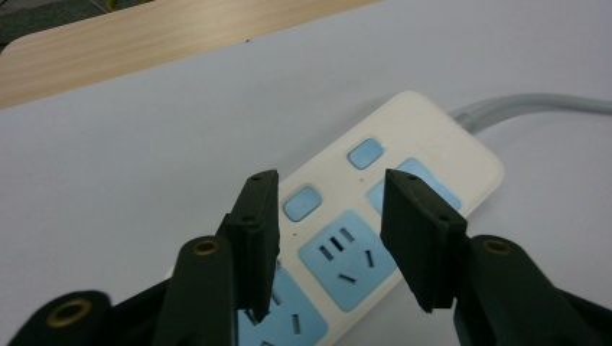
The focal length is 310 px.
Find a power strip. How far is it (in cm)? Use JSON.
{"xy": [338, 273], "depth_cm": 13.8}
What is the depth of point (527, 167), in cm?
18.7
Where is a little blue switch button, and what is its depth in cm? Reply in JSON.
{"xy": [302, 203], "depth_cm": 15.1}
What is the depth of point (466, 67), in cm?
21.8
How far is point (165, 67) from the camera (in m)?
0.23
